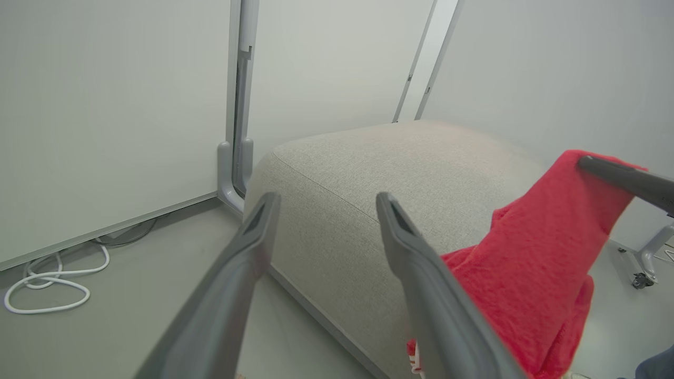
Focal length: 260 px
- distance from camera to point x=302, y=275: 48.3 centimetres
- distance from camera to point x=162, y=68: 53.5 centimetres
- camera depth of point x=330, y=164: 48.8 centimetres
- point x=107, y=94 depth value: 48.0 centimetres
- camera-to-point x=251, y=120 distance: 78.0 centimetres
